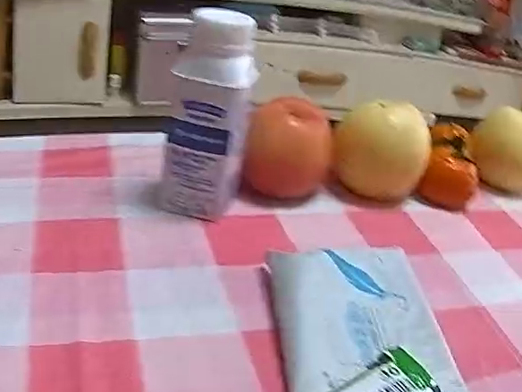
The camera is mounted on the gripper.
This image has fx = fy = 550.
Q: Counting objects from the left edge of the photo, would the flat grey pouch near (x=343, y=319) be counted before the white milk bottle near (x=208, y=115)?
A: no
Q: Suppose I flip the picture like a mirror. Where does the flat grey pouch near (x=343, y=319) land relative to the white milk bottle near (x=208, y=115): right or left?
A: left
